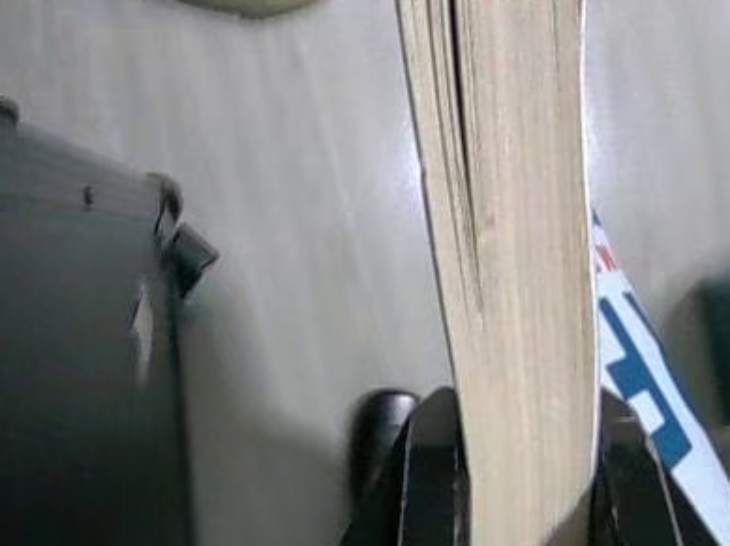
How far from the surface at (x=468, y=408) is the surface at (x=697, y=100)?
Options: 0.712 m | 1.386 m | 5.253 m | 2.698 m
0.712 m
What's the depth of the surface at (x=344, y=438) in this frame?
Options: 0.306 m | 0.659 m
0.659 m
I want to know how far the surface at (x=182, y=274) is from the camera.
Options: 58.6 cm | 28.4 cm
58.6 cm
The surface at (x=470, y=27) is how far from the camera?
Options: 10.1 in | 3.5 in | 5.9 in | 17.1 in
3.5 in
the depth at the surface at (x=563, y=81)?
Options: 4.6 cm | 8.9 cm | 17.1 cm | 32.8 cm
8.9 cm
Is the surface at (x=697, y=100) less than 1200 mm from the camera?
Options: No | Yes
Yes
